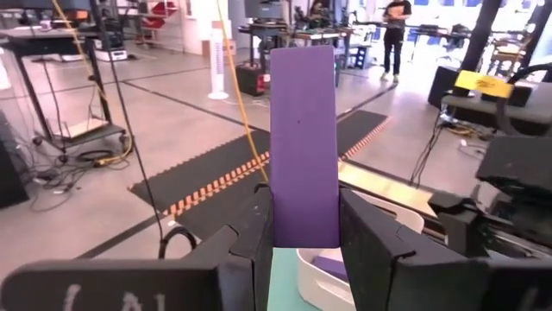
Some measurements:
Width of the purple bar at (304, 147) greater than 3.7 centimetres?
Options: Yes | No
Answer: No
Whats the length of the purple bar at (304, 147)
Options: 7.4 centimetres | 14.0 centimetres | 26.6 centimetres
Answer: 7.4 centimetres
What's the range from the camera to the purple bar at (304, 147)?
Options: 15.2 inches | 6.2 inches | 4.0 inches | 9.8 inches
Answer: 4.0 inches
